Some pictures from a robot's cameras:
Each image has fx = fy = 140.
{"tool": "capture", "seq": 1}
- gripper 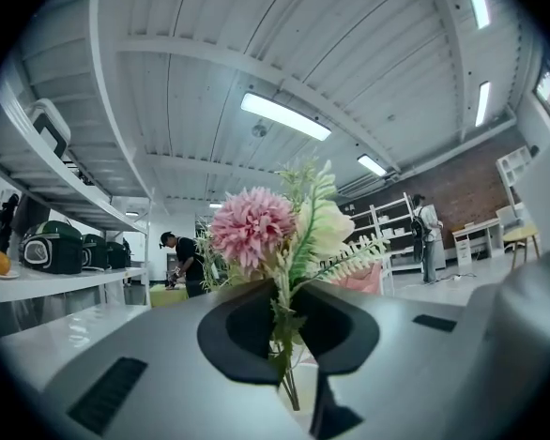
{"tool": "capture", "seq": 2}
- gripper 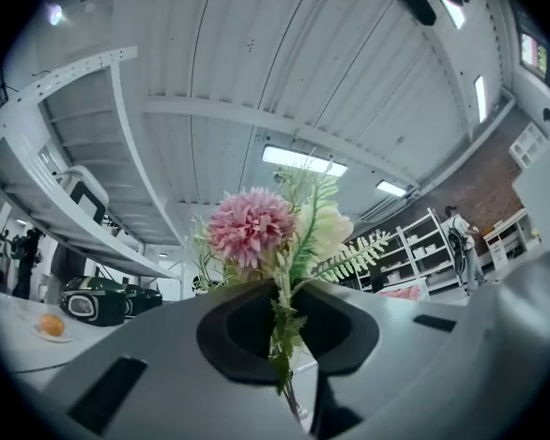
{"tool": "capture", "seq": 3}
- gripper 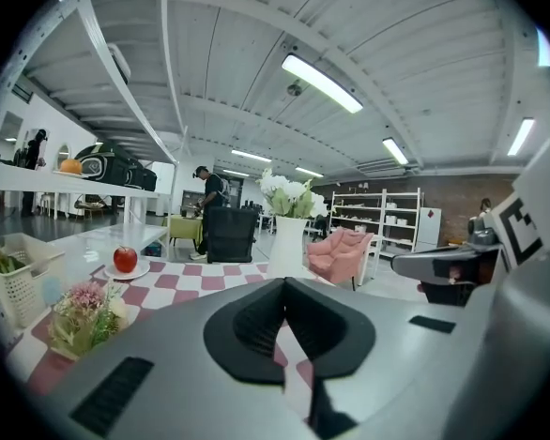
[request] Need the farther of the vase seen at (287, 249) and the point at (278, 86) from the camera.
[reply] the point at (278, 86)
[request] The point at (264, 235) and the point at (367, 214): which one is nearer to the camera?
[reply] the point at (367, 214)
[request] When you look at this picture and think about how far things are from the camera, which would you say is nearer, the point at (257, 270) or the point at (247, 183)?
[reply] the point at (257, 270)
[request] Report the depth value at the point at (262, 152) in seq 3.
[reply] 4.49 m
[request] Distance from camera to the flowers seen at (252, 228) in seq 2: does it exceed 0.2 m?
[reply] no
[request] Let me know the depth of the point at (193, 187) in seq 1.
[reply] 3.35 m
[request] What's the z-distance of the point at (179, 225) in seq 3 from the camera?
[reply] 2.18 m
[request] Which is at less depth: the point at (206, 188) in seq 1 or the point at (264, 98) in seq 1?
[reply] the point at (264, 98) in seq 1
